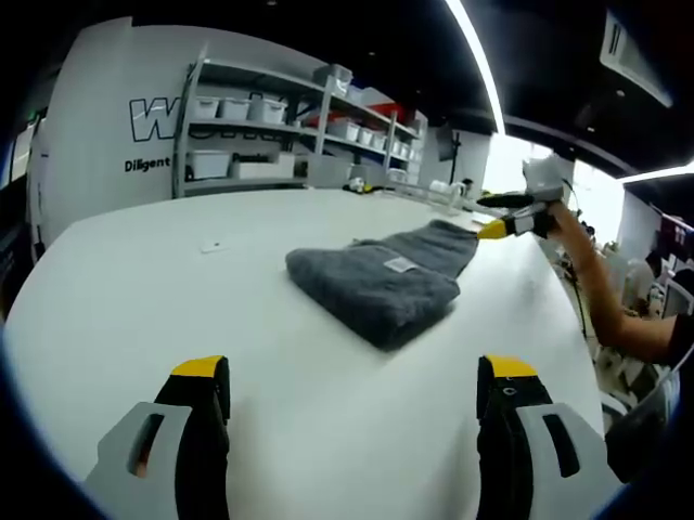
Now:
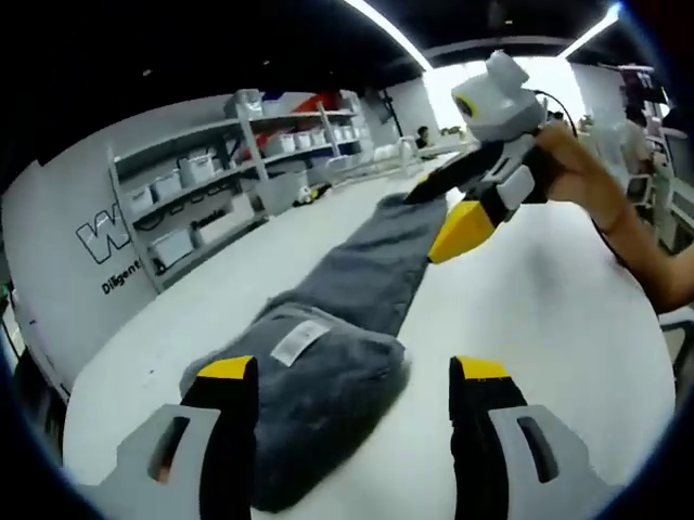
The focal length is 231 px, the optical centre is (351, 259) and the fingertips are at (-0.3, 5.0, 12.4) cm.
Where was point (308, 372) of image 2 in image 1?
[414, 279]
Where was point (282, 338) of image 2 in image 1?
[389, 259]
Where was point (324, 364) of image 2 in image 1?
[423, 279]
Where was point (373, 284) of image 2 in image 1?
[435, 261]
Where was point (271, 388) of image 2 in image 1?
[392, 278]
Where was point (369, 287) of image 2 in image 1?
[432, 261]
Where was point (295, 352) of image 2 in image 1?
[403, 268]
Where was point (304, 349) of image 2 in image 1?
[408, 269]
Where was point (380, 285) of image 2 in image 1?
[439, 263]
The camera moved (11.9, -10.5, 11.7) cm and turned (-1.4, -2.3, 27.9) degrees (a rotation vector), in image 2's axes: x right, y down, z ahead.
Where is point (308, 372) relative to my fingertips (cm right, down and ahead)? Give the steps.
In image 1: (414, 279)
Lens distortion: too large to triangulate
Depth ≈ 15.0 cm
Right of the camera ≈ -3.1 cm
Down from the camera ≈ 8.1 cm
Offset = (right, down, depth) - fingertips = (-3.1, 8.1, 15.0) - (-0.3, 5.0, 12.4) = (-2.8, 3.1, 2.6) cm
If I closed now, would that point be between the fingertips? no
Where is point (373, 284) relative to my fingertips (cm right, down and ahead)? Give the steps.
In image 1: (435, 261)
Lens distortion: small
Without the rotation = (435, 261) rotated by (1.4, 2.3, -27.9) degrees = (435, 213)
Shift in y = 213 - 284 = -71 px
Pixels from centre = 213 - 259 = -46 px
Depth = (focal length × move down - pixels from centre × move ahead) / shift = (231 × (-10.5) - (-46) × 11.7) / (-71) = (-2425.5 - (-538.2)) / (-71) = -1887.3 / (-71) = 26.6 cm
Right of the camera = (x - centre x) × depth / focal length = (373 - 351) × 26.6 / 231 = 2.5 cm
Down from the camera = (y - centre y) × depth / focal length = (284 - 259) × 26.6 / 231 = 2.9 cm
Offset = (right, down, depth) - fingertips = (2.5, 2.9, 26.6) - (-0.3, 5.0, 12.4) = (2.8, -2.1, 14.2) cm
If I closed now, would that point be between the fingertips? no
